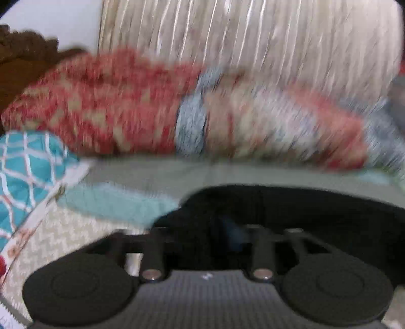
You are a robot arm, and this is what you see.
The distance between the lens and the point at (294, 129) is 47.3 cm.
Measured point to point, the point at (106, 45) and the point at (262, 157) are 118.2 cm apart.
Checking the point at (238, 88) against the point at (328, 54), the one with less depth is the point at (238, 88).
In camera coordinates, the point at (262, 157) has a depth of 51.0 cm.
Between the point at (106, 45) and the point at (87, 75), the one closer to the camera is the point at (87, 75).
The distance from the camera to the point at (127, 42) is 88.2 cm.
The point at (238, 88) and the point at (127, 42) are 81.4 cm apart.
